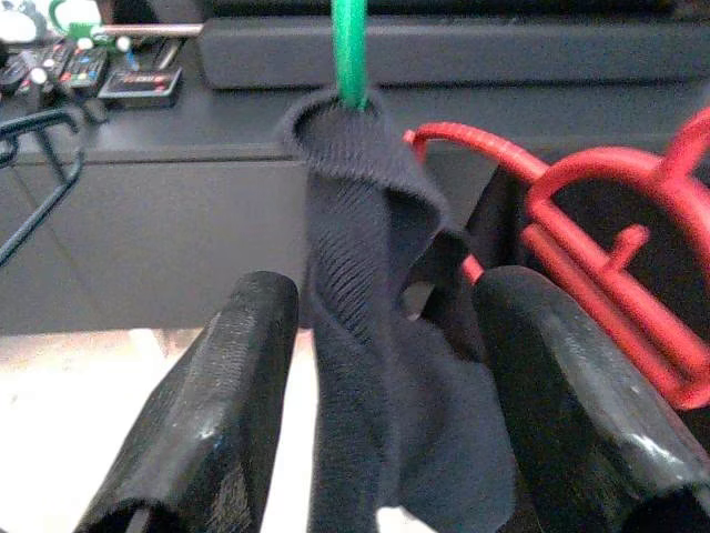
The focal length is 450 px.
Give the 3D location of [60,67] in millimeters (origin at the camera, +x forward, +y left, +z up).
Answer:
(612, 413, 274)

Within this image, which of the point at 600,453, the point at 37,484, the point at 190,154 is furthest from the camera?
the point at 37,484

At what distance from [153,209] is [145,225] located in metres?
0.034

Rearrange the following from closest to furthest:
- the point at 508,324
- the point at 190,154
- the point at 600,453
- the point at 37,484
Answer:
the point at 600,453 → the point at 508,324 → the point at 190,154 → the point at 37,484

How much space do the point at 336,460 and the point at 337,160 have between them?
0.064m

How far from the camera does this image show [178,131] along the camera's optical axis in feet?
1.790

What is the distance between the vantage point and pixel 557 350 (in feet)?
0.217

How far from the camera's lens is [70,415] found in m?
0.849

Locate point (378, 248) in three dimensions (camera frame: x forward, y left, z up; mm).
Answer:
(96, -4, 4)

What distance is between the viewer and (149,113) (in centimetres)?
57.8

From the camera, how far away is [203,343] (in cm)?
6.7

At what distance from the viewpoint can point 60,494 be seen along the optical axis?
30.65 inches

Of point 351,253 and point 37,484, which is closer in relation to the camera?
point 351,253

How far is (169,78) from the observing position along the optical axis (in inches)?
23.91

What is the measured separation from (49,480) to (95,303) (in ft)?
1.152

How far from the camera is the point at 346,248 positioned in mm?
95

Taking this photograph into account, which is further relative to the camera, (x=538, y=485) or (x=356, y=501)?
(x=356, y=501)

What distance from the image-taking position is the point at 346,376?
9.4 cm

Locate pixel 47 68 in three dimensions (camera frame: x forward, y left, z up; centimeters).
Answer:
(60.7, 42.8, 27.0)

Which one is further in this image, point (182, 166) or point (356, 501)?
point (182, 166)

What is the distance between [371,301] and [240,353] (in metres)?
0.037

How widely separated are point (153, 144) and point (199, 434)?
1.794 feet

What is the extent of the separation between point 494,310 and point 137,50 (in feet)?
2.515
